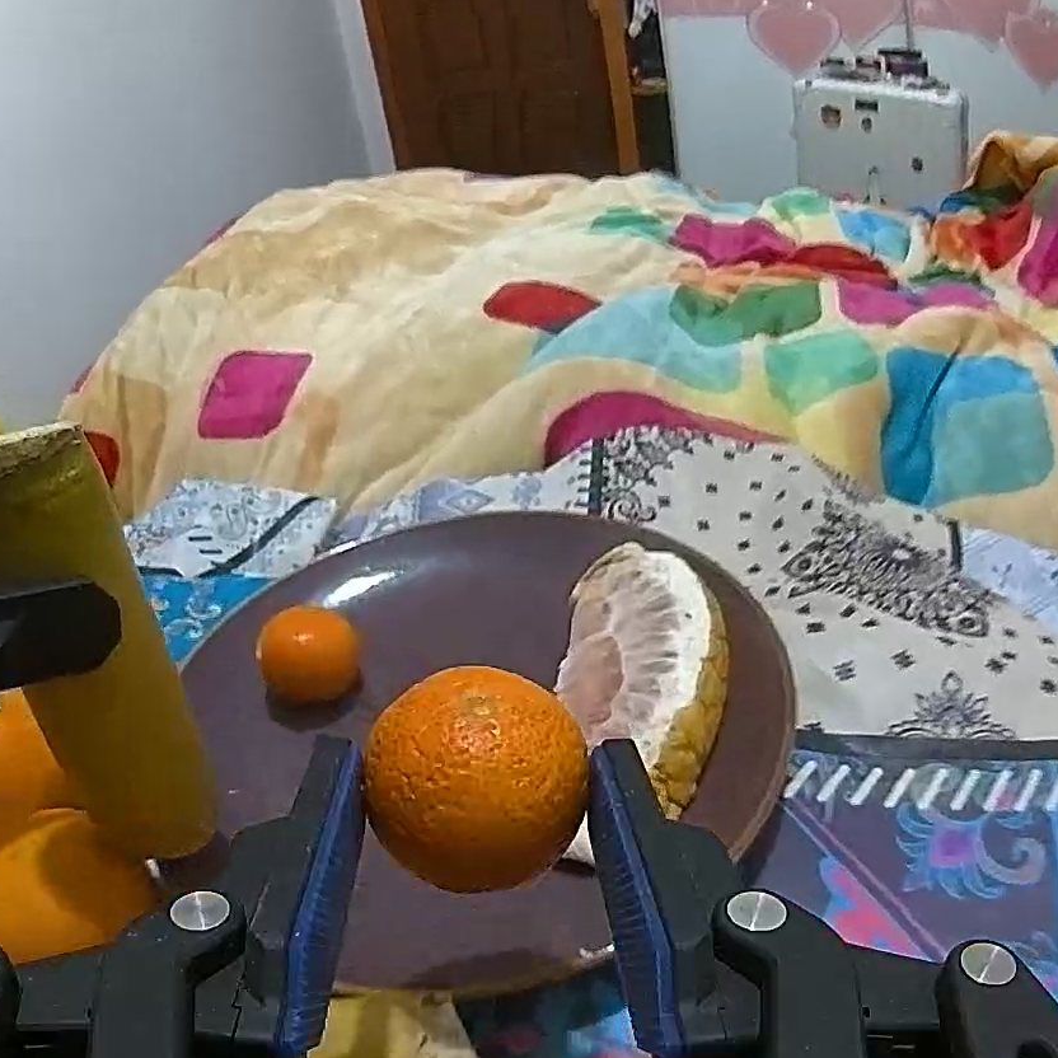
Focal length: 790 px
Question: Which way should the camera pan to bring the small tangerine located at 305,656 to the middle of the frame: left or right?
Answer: Left.

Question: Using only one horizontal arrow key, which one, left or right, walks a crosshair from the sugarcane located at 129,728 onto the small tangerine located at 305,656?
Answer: Right.

